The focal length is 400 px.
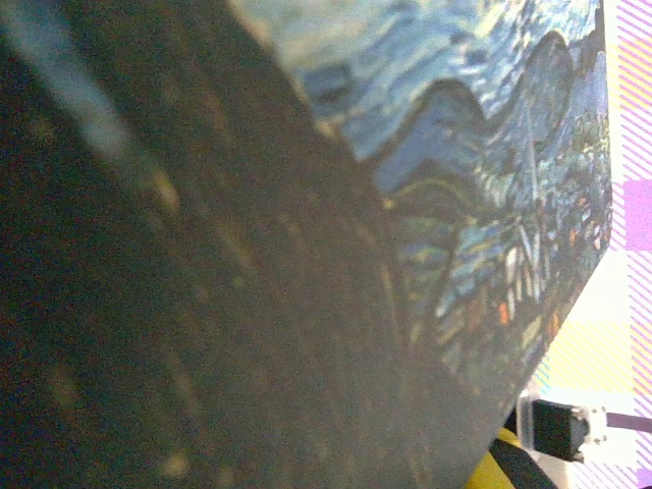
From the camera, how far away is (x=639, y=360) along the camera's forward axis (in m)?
0.484

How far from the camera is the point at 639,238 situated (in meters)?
0.488

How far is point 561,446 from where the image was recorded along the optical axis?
0.583 ft

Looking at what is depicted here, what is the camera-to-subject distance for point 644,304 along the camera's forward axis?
1.588 ft

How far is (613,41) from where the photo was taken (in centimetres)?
50.3

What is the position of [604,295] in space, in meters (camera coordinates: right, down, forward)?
(0.360, 0.063, 0.500)

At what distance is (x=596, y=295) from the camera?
0.504m

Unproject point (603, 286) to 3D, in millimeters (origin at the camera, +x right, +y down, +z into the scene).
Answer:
(359, 52, 501)

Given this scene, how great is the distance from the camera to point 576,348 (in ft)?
1.677

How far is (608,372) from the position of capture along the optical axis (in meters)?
0.496

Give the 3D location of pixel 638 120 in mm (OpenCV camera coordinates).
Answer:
(395, -155, 491)

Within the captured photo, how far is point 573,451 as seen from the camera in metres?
0.177
